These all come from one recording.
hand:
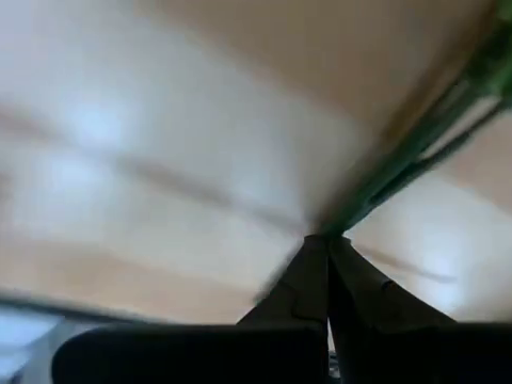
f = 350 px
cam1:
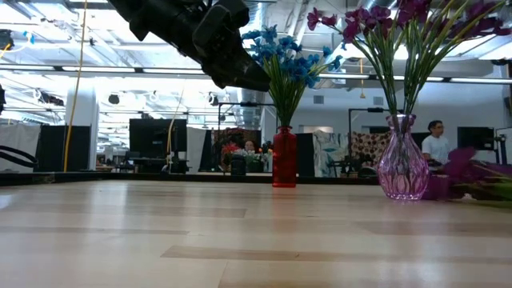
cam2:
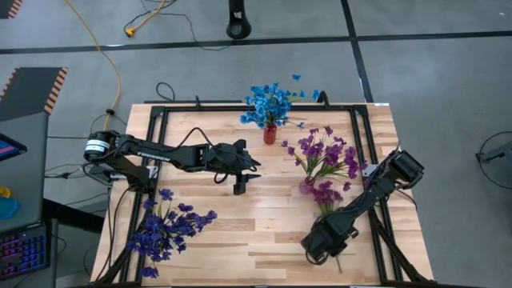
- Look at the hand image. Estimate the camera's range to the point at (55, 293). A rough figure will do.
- 160 millimetres
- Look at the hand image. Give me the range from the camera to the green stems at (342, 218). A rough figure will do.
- 101 millimetres
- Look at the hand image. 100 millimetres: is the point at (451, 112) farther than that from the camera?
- No
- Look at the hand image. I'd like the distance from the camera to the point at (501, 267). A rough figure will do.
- 120 millimetres
